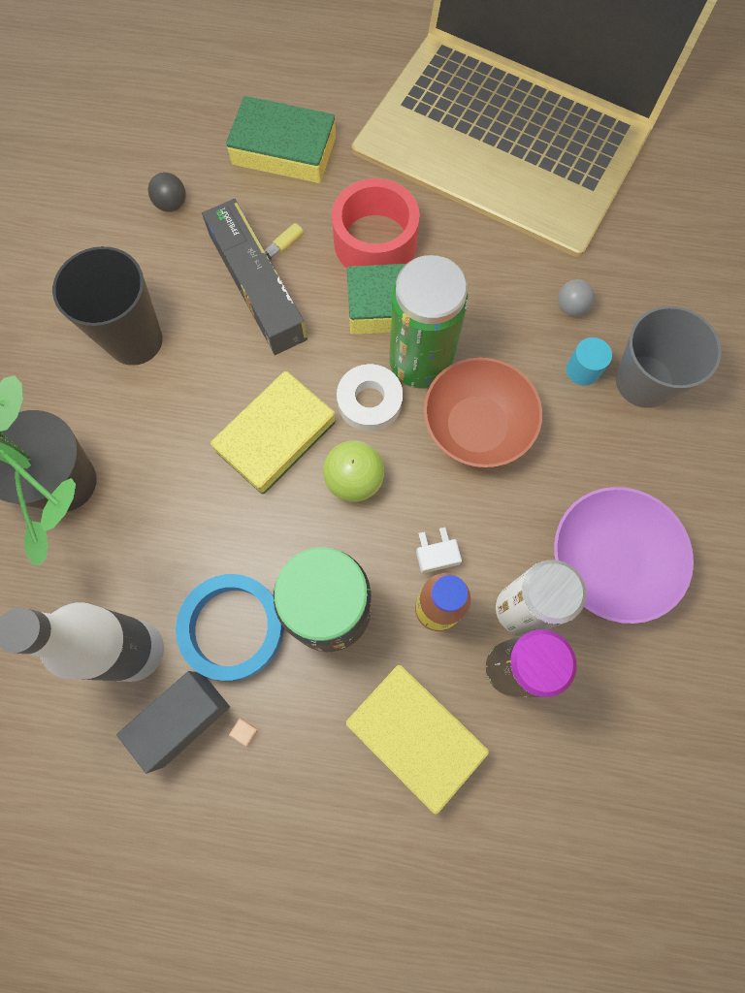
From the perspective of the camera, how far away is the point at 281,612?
1.858ft

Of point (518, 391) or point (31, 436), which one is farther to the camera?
point (518, 391)

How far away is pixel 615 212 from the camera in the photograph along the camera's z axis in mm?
819

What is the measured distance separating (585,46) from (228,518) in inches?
27.35

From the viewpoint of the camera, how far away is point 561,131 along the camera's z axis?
2.744 feet

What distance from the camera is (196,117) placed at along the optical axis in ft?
2.815

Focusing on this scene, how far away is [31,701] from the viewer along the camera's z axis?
662mm

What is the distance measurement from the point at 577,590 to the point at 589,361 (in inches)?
11.09

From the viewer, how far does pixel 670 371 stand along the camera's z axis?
75.4 centimetres

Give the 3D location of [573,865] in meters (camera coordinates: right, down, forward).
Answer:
(0.185, 0.338, 0.623)

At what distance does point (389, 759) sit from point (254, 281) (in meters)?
0.512

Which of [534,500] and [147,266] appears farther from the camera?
[147,266]

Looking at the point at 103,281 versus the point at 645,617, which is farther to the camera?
the point at 103,281

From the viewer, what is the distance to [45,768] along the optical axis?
2.118 feet

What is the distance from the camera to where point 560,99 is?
0.851 m

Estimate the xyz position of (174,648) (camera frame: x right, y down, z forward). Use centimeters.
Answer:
(-19.8, 15.1, 67.7)

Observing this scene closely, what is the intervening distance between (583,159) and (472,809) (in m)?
0.746
